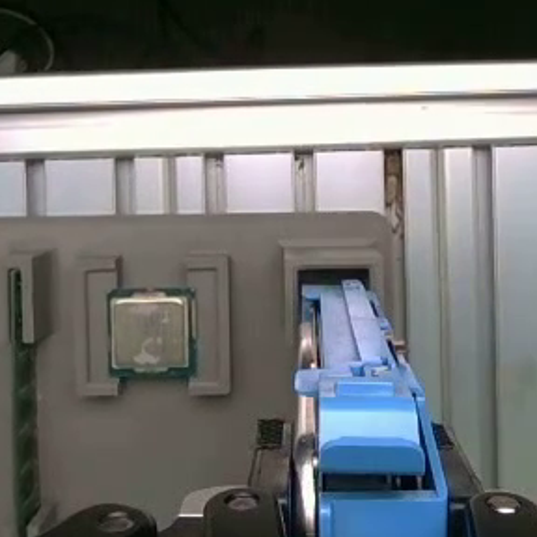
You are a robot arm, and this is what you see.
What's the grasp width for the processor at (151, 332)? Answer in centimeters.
3.6 cm
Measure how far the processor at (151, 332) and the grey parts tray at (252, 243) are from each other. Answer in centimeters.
5.6 cm
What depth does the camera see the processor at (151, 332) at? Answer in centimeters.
30.8 cm
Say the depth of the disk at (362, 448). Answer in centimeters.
12.1 cm
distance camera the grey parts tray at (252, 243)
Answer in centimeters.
32.1 cm
